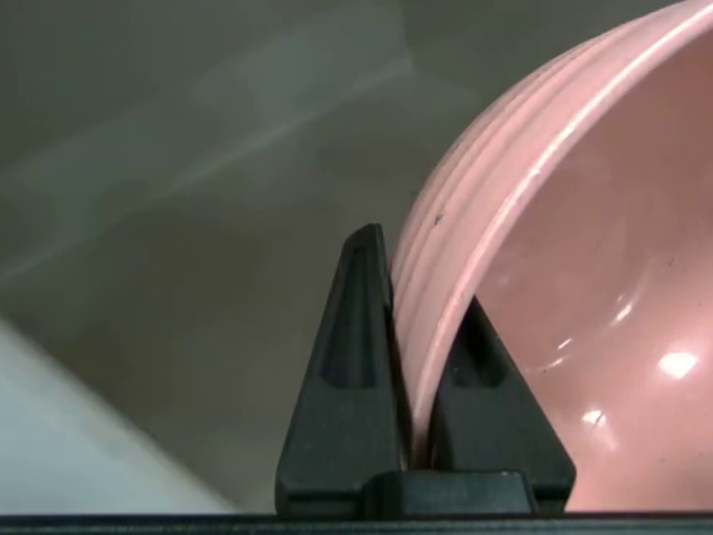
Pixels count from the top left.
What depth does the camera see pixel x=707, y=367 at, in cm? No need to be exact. From the lens, pixel x=707, y=367 is about 16 cm away.
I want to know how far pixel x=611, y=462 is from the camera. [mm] The distance from the camera to pixel x=611, y=462 is 160 mm.
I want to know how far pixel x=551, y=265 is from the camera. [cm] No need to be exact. Pixel x=551, y=265 has a depth from the camera of 16 cm.
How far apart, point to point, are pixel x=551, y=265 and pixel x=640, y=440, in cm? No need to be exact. The distance separating pixel x=551, y=265 and pixel x=640, y=440 is roughly 7 cm.
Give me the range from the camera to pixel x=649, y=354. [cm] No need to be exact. Looking through the camera, pixel x=649, y=354 is about 17 cm away.
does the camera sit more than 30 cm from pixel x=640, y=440 No
